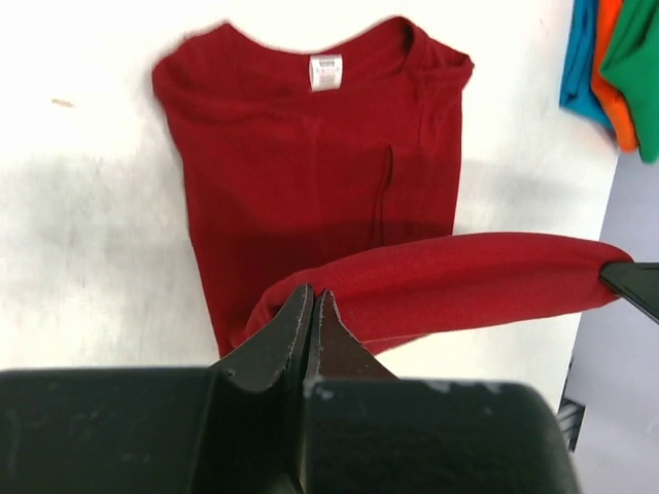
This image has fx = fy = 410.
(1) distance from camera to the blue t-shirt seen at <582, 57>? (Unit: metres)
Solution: 0.466 m
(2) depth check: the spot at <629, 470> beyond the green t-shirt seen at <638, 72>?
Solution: yes
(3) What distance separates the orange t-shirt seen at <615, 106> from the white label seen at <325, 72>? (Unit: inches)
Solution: 15.6 in
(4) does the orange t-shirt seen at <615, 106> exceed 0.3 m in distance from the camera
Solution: yes
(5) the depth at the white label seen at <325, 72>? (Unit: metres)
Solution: 0.297 m
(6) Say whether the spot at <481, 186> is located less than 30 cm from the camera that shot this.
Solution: no
